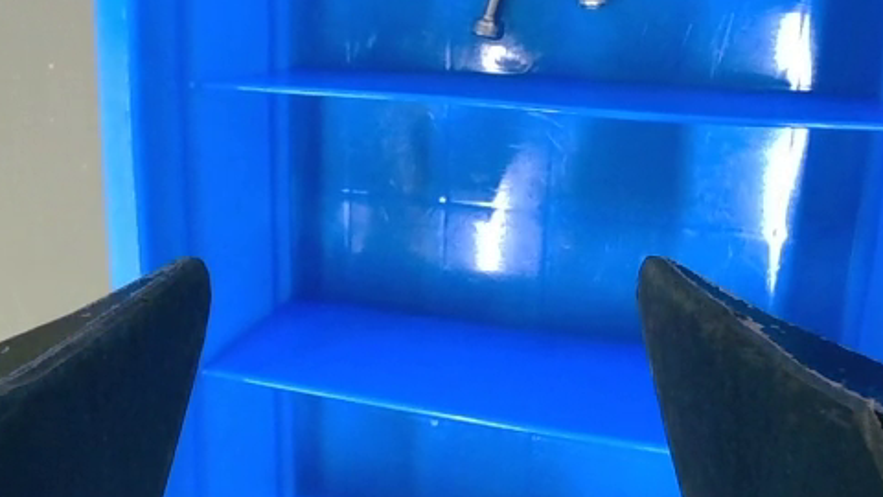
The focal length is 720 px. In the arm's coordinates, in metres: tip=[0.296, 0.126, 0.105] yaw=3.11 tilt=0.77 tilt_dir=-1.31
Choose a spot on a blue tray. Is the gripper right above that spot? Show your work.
Blue tray: at (425, 205)
Where the gripper would land: (498, 200)
Error right in the picture: about -0.024 m
Error up in the picture: about -0.003 m
Picture right, in the arm's axes = (cos(yaw), sin(yaw)) = (cos(3.11), sin(3.11)) = (-1.000, 0.032)
Picture up, in the arm's axes = (-sin(yaw), cos(yaw)) = (-0.032, -1.000)
Move = error right * picture right + error up * picture up = -0.024 * (-1.000, 0.032) + (-0.003) * (-0.032, -1.000) = (0.024, 0.002) m
New position = tip + move = (0.296, 0.126) + (0.024, 0.002) = (0.320, 0.128) m
Distance to move = sqrt(0.024^2 + 0.002^2) = 0.024 m
Lined up (within 0.02 m)? 0.024 >= 0.02, so no
